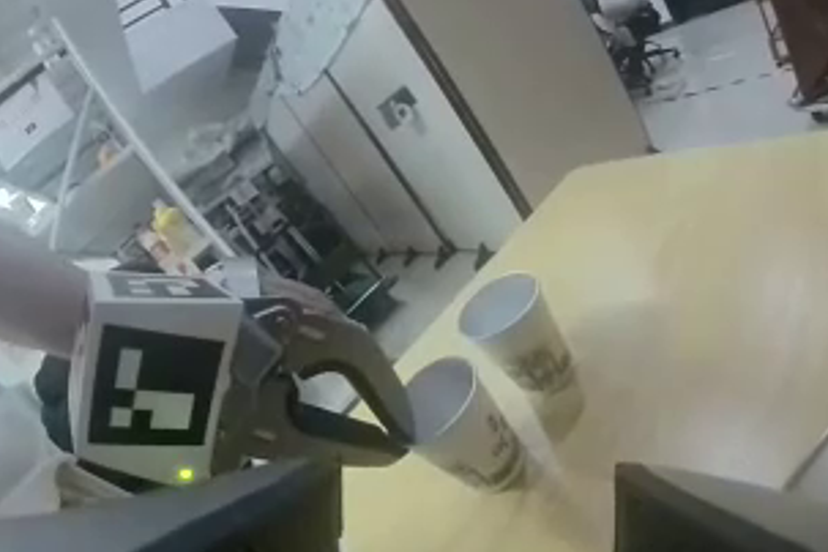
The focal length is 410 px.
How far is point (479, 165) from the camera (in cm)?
184.0
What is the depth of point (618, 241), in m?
0.450
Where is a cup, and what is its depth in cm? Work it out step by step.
Pixel: (468, 441)
Opposite edges: (424, 455), (497, 407)
Apparent size = sqrt((497 - 424)**2 + (455 - 407)**2) = 87 px
Actual size ~ 5.7 cm
Distance = focal length * actual size / apparent size = 410 * 5.7 / 87 = 26.9 cm
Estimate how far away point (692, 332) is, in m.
0.298
